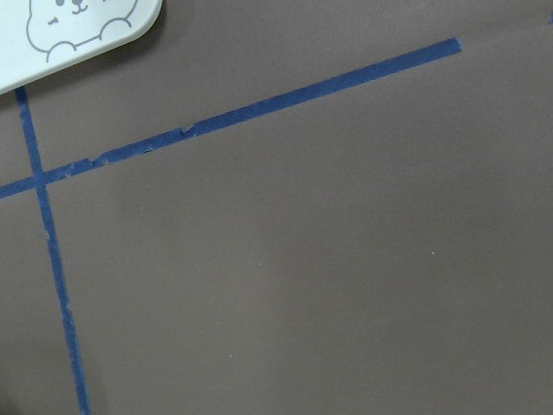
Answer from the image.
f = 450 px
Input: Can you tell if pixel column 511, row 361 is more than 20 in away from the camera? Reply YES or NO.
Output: NO
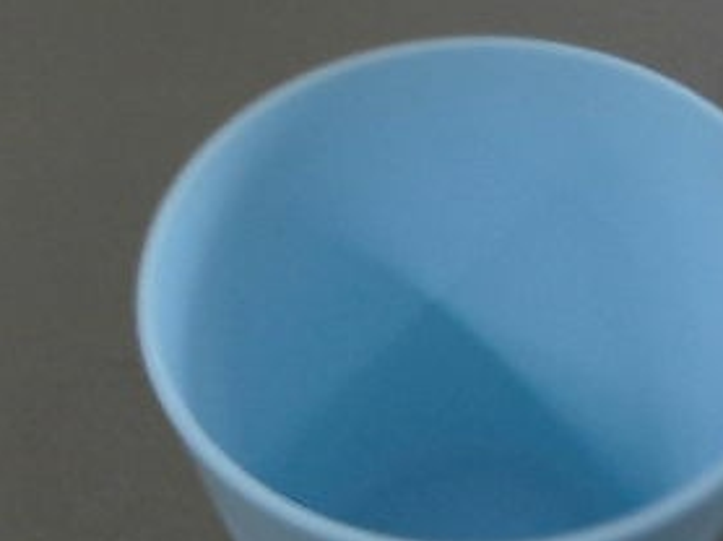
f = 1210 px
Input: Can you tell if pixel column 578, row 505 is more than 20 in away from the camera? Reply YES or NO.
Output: NO
